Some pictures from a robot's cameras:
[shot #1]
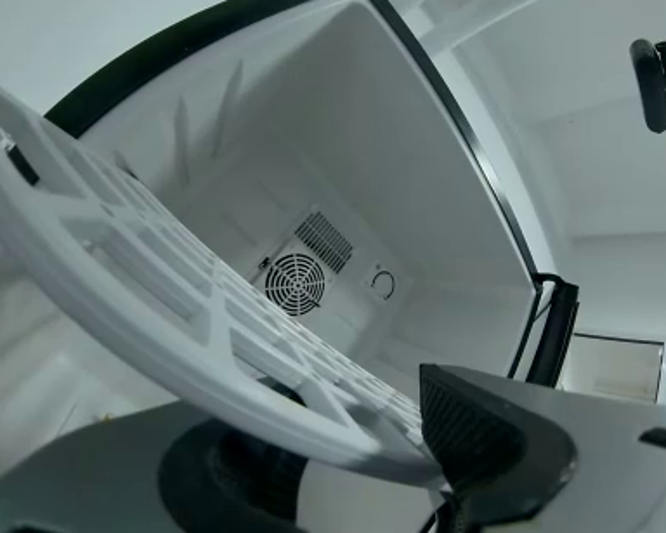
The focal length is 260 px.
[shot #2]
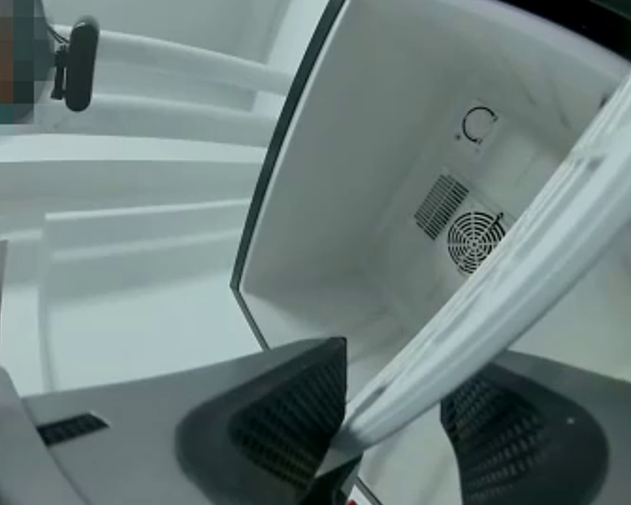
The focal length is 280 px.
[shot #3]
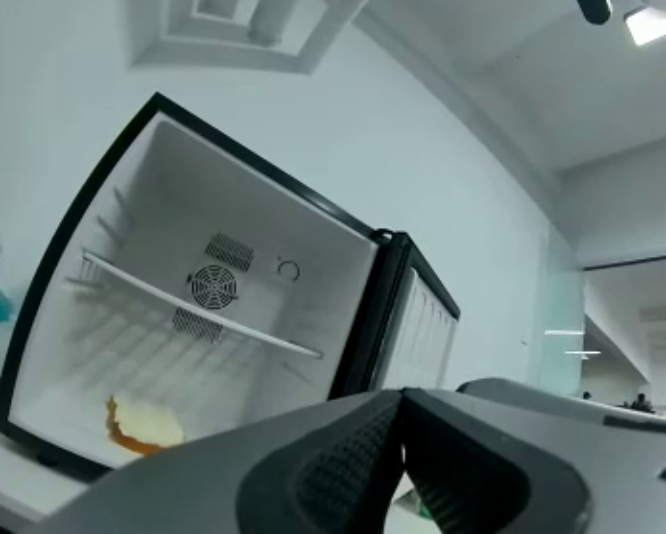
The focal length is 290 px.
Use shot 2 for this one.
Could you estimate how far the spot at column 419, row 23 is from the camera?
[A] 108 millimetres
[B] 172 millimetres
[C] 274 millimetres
[B]
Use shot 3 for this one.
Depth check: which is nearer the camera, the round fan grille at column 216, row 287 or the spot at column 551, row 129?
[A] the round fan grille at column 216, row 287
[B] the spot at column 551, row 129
[A]
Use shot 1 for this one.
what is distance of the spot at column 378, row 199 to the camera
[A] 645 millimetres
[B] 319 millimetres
[B]
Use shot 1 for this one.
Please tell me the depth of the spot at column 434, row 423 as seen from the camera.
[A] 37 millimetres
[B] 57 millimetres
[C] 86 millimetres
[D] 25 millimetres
[C]
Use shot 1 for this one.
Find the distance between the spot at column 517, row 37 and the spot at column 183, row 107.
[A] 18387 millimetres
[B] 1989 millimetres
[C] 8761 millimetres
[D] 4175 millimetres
[B]
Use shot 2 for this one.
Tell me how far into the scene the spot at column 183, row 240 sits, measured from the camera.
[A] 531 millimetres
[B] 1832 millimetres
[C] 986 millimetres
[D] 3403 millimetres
[C]
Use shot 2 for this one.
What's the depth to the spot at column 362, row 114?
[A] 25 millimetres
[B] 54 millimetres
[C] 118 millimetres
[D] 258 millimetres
[D]
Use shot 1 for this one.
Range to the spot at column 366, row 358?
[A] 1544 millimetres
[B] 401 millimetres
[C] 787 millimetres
[B]
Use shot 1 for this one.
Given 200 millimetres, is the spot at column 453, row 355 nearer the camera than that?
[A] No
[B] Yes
[A]
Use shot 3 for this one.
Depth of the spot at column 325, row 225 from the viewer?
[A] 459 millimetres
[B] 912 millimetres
[A]
